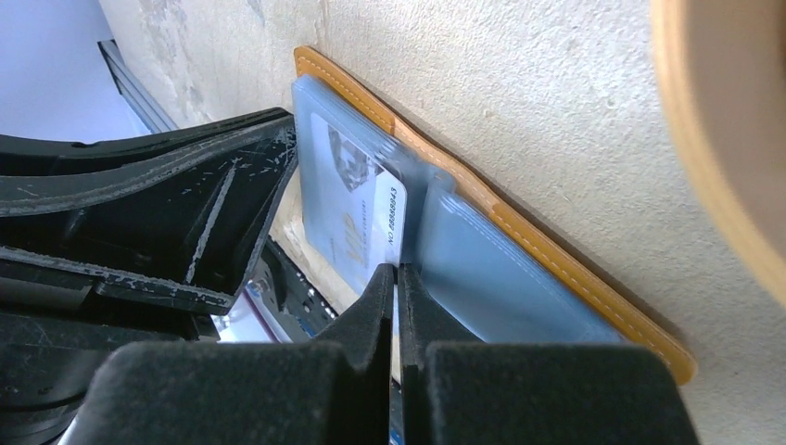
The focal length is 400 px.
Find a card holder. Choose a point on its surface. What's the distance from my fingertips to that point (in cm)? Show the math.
Where the fingertips would meet: pixel (396, 270), depth ~ 15.0 cm
Card holder: pixel (620, 314), depth ~ 9.5 cm
Ahead = object depth - fingertip depth = 9.5 - 15.0 = -5.5 cm
Right of the fingertips ~ 5.4 cm
Down from the fingertips ~ 0.5 cm
Distance = sqrt(ahead**2 + right**2 + down**2) = sqrt((-5.5)**2 + 5.4**2 + 0.5**2) = 7.7 cm
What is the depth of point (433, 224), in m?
0.128
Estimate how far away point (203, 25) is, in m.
0.220
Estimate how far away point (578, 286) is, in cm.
10.1
